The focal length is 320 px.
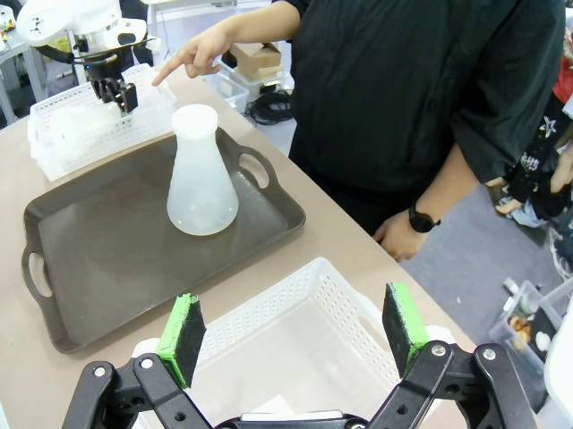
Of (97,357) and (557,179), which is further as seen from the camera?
(557,179)

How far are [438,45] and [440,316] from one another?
1.256 feet

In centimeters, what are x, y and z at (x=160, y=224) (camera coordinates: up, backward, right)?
(-0.4, -45.7, -18.7)

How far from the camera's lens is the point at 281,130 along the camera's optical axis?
7.021 feet

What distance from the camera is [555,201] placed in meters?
1.443

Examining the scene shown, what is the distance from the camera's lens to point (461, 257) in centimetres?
148.9

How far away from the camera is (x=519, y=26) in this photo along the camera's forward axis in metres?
0.292

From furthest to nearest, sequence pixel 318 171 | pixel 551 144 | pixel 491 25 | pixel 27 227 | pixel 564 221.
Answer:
pixel 564 221 > pixel 551 144 > pixel 318 171 > pixel 27 227 > pixel 491 25

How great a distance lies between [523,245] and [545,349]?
2.361 ft

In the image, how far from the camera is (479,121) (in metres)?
0.395

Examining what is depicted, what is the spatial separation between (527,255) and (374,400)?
5.855 ft

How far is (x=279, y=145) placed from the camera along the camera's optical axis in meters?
2.041

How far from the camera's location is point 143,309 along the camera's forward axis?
1.229 feet

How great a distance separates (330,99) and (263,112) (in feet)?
5.836

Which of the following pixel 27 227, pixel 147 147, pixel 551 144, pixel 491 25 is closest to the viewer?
pixel 491 25

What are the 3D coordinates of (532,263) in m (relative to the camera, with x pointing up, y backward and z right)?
(-0.242, -1.512, 1.427)

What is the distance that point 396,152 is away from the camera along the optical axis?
1.669ft

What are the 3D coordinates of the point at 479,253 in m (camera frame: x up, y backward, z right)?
(-0.167, -1.513, 1.014)

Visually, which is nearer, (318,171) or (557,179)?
(318,171)

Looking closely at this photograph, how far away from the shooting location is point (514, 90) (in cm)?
33.9

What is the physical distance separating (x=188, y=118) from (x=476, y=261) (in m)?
1.611

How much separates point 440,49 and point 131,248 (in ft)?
1.698

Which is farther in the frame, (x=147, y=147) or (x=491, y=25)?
(x=147, y=147)
